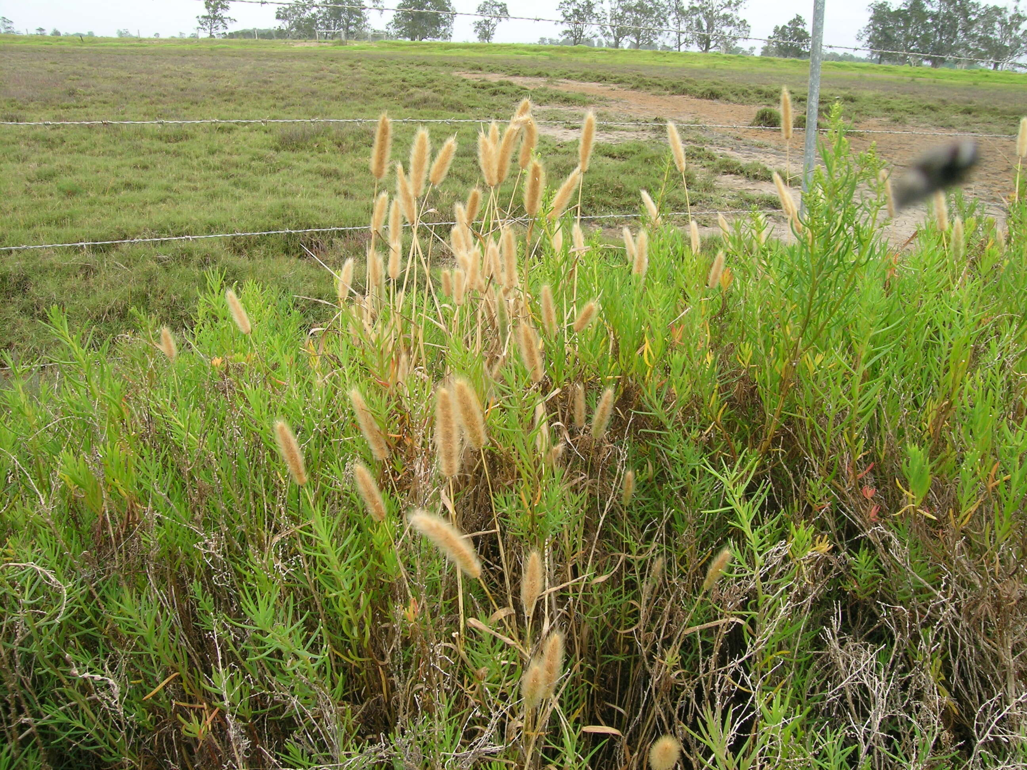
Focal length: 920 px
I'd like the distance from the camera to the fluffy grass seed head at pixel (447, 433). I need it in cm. 66.3 centimeters
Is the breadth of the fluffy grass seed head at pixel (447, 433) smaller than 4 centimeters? yes
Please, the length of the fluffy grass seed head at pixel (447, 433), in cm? 6.5 centimeters
